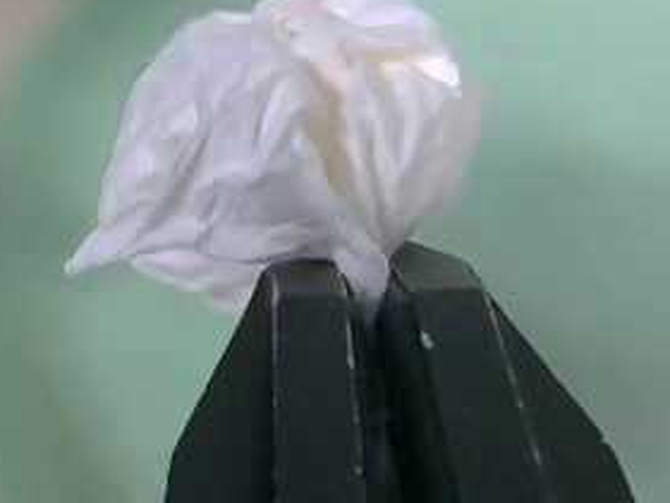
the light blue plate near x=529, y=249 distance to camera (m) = Not in view
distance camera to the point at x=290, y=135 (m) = 0.093
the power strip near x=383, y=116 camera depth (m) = Power strip not found
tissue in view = Yes
